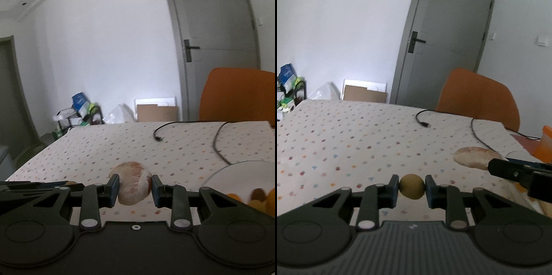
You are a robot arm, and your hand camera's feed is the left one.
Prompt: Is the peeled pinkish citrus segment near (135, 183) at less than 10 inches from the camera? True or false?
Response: true

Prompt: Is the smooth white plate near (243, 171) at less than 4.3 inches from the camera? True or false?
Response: false

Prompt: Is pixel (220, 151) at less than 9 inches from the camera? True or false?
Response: false

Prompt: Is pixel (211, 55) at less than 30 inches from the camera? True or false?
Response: false

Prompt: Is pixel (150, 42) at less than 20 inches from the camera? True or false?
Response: false

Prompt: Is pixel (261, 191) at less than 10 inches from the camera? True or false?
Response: true

